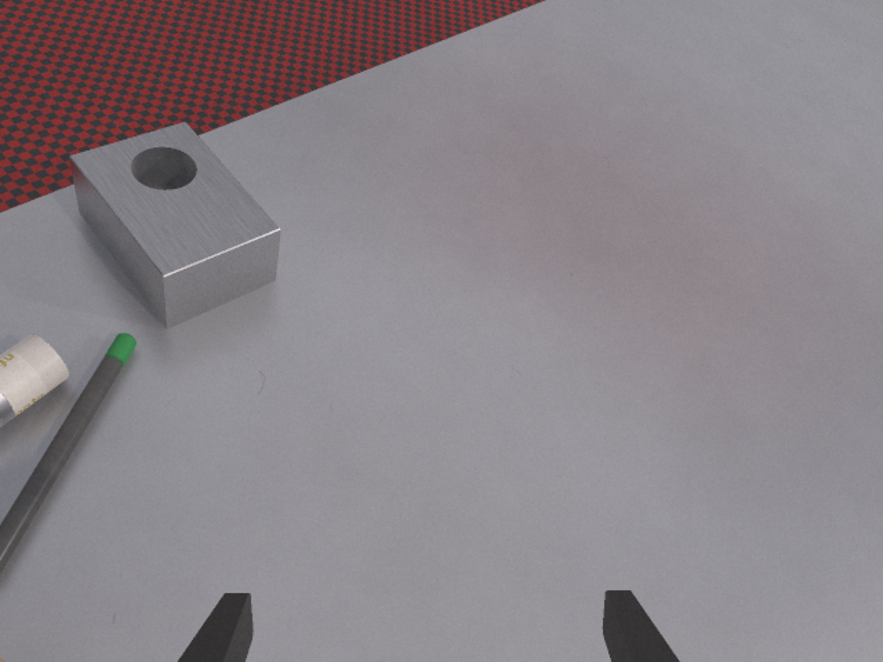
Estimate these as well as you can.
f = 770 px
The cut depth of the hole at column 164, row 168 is 0.02 m.
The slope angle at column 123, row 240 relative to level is 90°.
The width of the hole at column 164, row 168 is 0.03 m.
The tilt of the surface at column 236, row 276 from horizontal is 90°.
